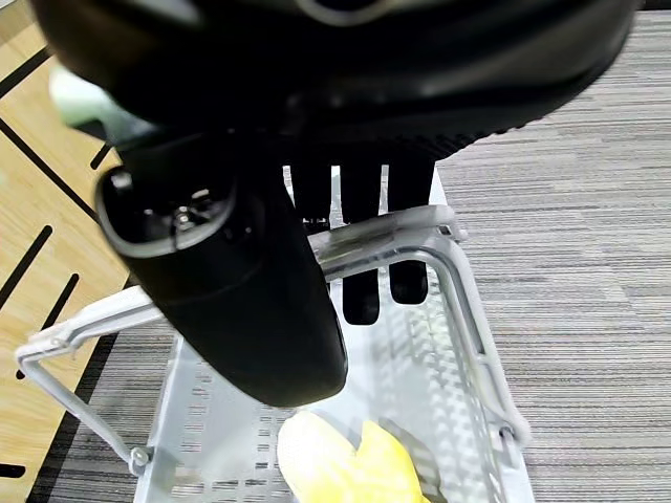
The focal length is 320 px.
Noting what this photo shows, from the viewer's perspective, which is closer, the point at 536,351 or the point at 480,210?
the point at 536,351

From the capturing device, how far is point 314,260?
0.08 metres

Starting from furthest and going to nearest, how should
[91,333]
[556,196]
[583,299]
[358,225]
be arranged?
[556,196] > [583,299] > [91,333] > [358,225]

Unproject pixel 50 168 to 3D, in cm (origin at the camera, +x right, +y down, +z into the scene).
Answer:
(-52.4, -17.3, 58.7)

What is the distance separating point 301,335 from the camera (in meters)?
0.08

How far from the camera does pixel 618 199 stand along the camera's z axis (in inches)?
32.46

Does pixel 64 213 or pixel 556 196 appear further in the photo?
pixel 556 196

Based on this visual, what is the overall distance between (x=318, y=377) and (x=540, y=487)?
60.1cm

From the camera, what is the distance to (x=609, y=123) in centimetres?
101.9

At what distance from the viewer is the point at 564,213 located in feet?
2.68

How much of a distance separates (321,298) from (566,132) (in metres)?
1.27

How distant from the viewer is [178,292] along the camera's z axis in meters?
0.06

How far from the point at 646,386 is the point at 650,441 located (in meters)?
0.10

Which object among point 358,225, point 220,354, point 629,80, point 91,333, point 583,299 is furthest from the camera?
point 629,80

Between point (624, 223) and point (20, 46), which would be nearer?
point (20, 46)

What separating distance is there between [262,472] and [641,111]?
1.48 m

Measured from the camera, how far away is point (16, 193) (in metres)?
0.52

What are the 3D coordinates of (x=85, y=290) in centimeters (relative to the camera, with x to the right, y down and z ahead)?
(-49.5, 5.8, 63.4)

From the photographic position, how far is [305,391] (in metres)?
0.10

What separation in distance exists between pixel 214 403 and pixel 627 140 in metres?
1.30

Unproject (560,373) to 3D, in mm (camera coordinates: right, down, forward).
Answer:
(418, 207, 587)

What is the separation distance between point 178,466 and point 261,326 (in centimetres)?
25.2

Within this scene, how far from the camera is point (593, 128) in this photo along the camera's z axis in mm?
1011
